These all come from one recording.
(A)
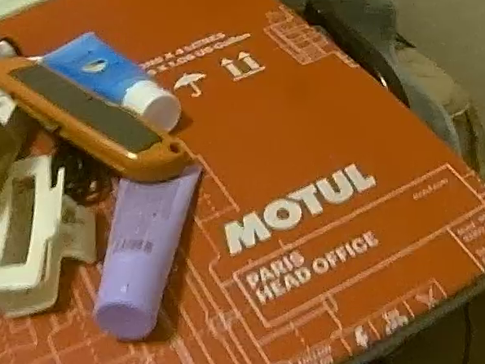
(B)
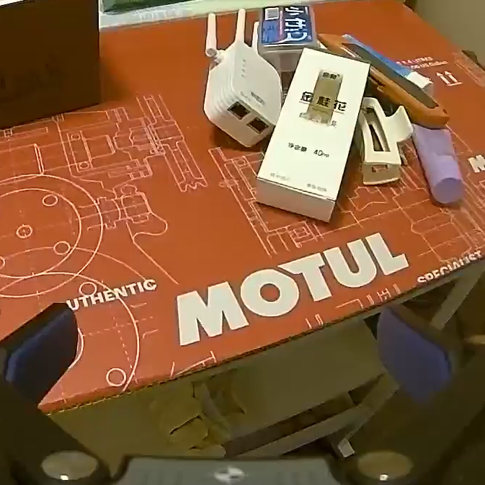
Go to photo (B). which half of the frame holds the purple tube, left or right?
right
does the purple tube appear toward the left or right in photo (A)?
left
